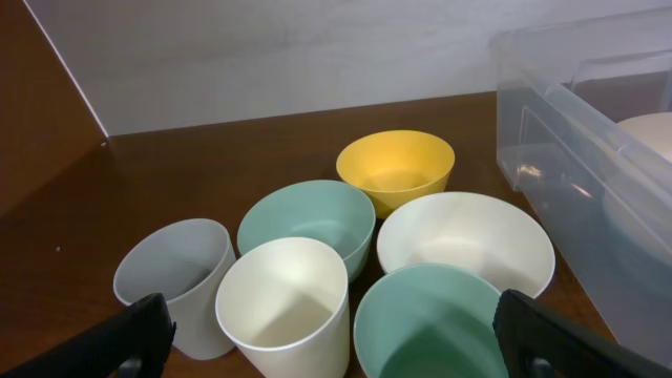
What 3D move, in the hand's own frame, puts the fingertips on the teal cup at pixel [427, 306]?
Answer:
0.054 metres to the right, 0.078 metres down and 0.080 metres forward
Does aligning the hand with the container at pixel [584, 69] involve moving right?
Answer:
yes
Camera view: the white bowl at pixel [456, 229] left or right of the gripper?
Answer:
right
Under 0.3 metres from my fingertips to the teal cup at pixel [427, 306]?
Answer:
yes
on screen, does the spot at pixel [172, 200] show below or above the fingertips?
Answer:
above
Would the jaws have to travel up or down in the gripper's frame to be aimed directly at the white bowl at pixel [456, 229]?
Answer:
down
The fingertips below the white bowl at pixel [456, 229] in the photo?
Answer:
yes
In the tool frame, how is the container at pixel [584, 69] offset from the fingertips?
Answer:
0.256 metres to the right, 0.030 metres up and 0.299 metres forward
